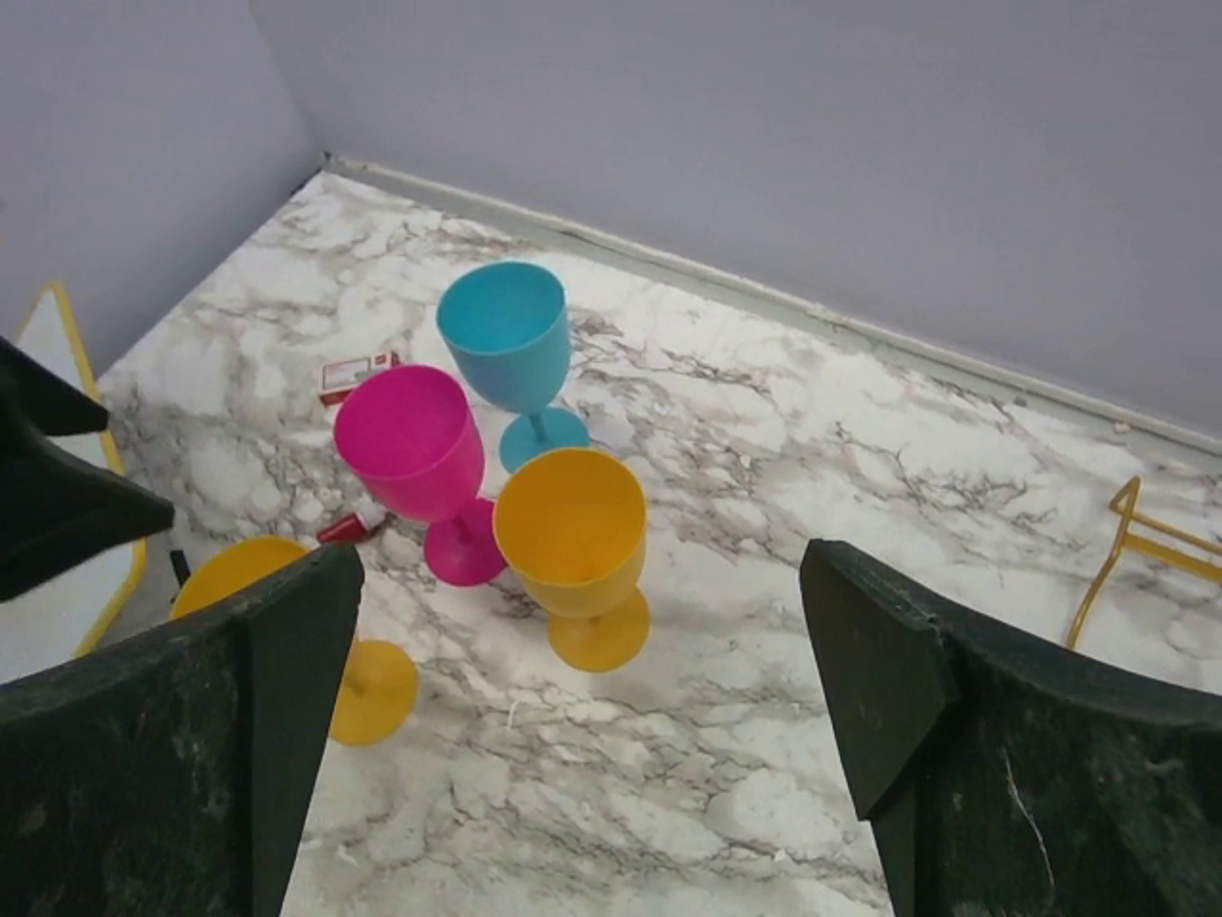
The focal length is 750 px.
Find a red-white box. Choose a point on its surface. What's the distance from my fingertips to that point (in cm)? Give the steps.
Where the fingertips would meet: pixel (580, 554), depth ~ 14.9 cm
Red-white box: pixel (340, 371), depth ~ 67.2 cm
Forward = object depth - fingertip depth = 67.2 - 14.9 = 52.3 cm
Right of the fingertips ~ -23.9 cm
Down from the fingertips ~ -9.9 cm
Distance = sqrt(forward**2 + right**2 + down**2) = sqrt(52.3**2 + (-23.9)**2 + (-9.9)**2) = 58.3 cm
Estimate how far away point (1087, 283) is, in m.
0.537
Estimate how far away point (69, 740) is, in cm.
6.8
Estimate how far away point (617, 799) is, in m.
0.479
